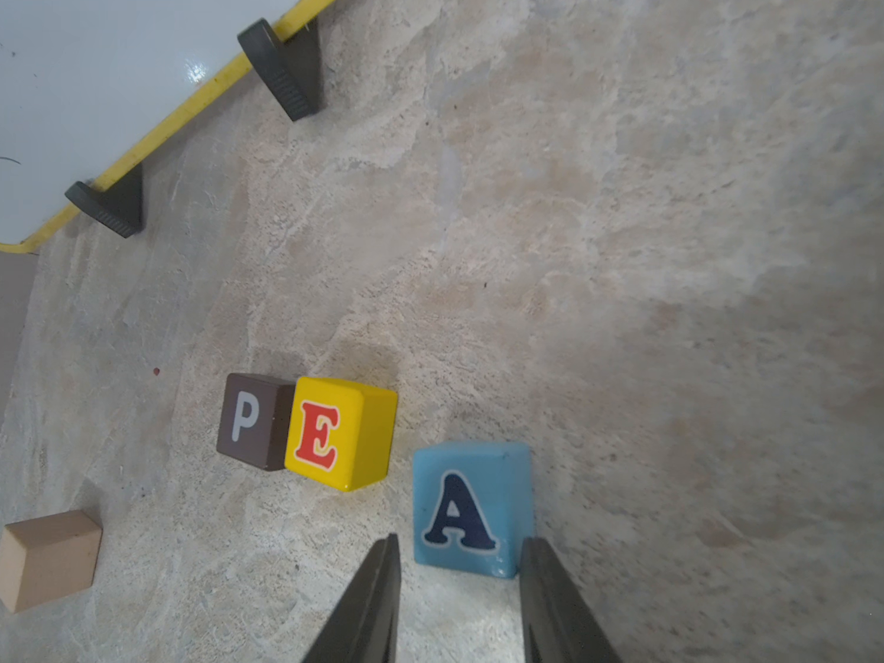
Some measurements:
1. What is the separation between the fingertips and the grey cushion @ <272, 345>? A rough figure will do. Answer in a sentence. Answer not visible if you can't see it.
not visible
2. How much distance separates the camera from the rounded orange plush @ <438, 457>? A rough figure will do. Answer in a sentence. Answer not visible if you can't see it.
not visible
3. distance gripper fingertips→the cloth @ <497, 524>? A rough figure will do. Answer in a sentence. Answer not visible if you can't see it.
not visible
